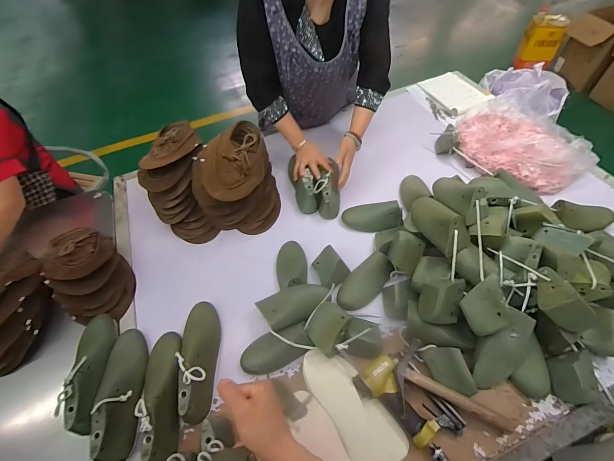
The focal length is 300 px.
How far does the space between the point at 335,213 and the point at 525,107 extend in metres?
0.77

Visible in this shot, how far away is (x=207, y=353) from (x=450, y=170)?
933 millimetres

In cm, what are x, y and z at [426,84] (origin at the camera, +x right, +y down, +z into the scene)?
(50.9, -62.5, 128.9)

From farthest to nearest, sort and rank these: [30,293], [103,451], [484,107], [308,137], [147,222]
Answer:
[308,137]
[484,107]
[147,222]
[30,293]
[103,451]

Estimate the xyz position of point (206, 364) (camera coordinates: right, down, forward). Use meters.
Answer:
(-0.219, 0.292, 0.659)

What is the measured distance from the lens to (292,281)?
2.424 feet

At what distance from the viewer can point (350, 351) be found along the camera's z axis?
2.197ft

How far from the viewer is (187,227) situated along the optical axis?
0.89 metres

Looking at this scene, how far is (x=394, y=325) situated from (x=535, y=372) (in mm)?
284

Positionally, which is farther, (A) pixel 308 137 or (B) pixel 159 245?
(A) pixel 308 137

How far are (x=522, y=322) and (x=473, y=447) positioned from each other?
257 mm

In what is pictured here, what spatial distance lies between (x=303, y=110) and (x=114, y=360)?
907 millimetres

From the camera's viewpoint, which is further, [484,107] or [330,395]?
[484,107]

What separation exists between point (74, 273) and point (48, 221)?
0.40 m

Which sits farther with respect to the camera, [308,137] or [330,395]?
[308,137]

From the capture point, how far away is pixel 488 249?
706 millimetres

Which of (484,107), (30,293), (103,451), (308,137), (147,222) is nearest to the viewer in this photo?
(103,451)

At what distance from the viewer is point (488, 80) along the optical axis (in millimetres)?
1289

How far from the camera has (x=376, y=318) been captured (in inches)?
29.13

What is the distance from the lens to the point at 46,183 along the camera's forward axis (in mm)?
1065

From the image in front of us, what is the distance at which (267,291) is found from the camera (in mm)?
845

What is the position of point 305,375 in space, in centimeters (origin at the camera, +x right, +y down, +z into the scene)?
(-0.4, 31.9, 66.3)

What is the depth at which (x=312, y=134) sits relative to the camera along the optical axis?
1.21 meters
